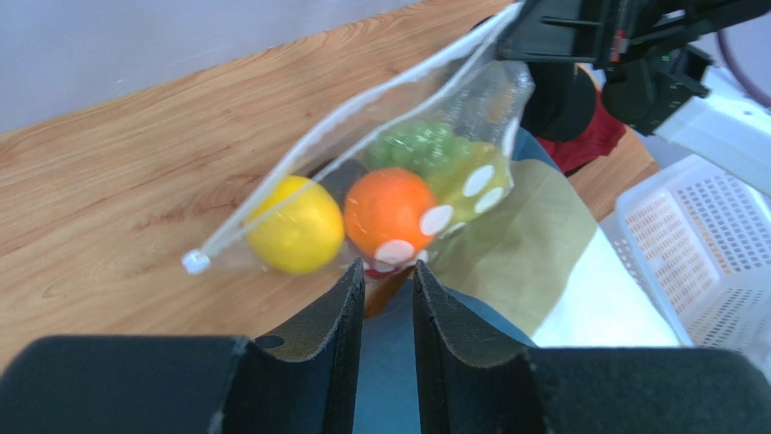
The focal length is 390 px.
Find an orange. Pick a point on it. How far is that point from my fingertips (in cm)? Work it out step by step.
Where the fingertips would meet: at (389, 270), depth: about 14.9 cm
Orange: at (389, 198), depth: about 25.4 cm
Ahead = object depth - fingertip depth = 25.4 - 14.9 = 10.5 cm
Right of the fingertips: about 0.0 cm
Down from the fingertips: about -3.4 cm
Distance = sqrt(ahead^2 + right^2 + down^2) = sqrt(10.5^2 + 0.0^2 + (-3.4)^2) = 11.0 cm
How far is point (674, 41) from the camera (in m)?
0.300
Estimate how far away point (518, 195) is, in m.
0.406
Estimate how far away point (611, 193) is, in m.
0.647
